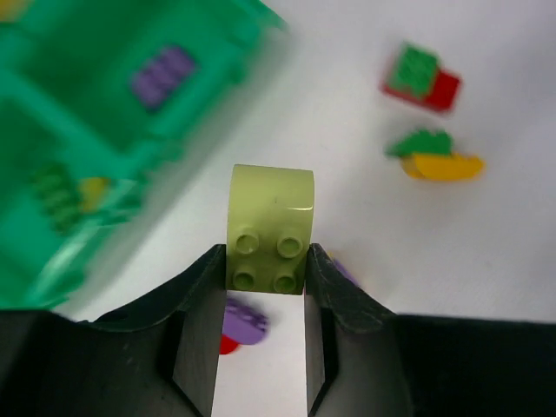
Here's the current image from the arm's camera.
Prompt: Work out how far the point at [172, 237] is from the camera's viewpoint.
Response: About 0.319 meters.

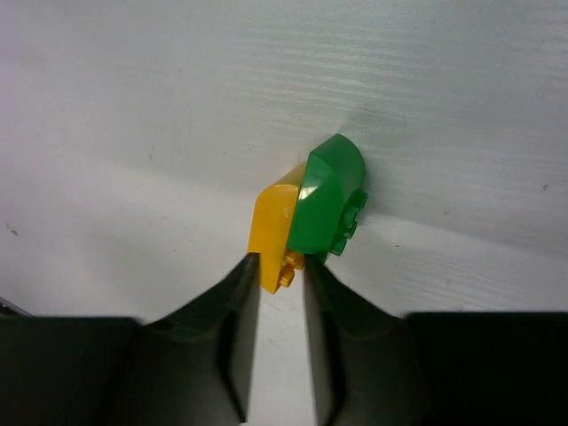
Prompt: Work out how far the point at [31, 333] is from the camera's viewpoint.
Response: About 0.034 meters.

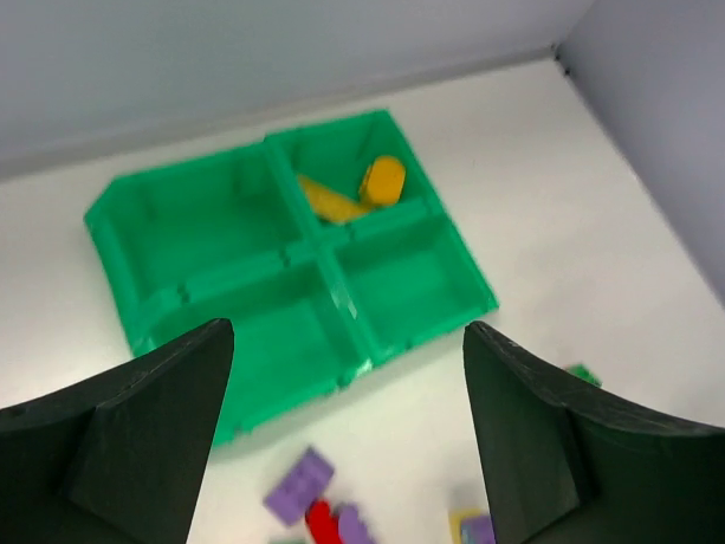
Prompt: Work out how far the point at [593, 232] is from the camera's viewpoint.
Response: About 0.609 meters.

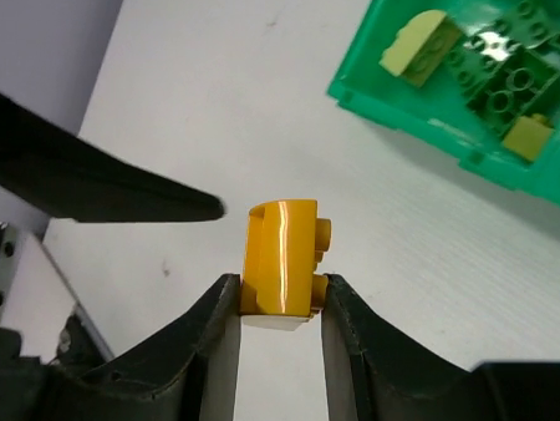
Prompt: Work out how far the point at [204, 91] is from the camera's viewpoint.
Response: About 0.513 meters.

